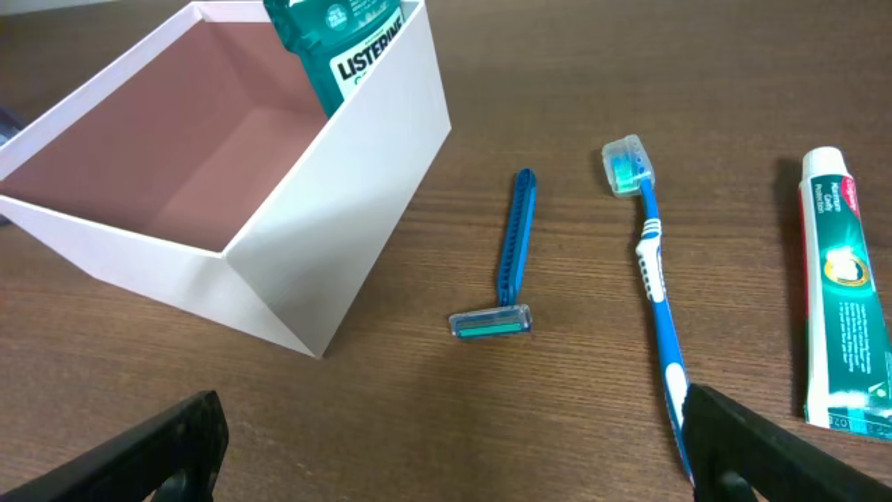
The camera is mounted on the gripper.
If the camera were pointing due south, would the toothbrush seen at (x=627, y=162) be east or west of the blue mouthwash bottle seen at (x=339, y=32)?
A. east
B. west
B. west
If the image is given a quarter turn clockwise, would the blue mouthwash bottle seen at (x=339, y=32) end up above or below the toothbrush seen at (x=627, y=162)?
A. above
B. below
A. above
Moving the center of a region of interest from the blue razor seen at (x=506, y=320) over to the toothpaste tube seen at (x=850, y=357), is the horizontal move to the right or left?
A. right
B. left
A. right
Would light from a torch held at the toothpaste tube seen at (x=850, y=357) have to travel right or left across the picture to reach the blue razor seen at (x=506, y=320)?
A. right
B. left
B. left
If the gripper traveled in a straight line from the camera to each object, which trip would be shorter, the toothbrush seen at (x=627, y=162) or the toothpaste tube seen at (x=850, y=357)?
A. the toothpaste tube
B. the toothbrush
A. the toothpaste tube
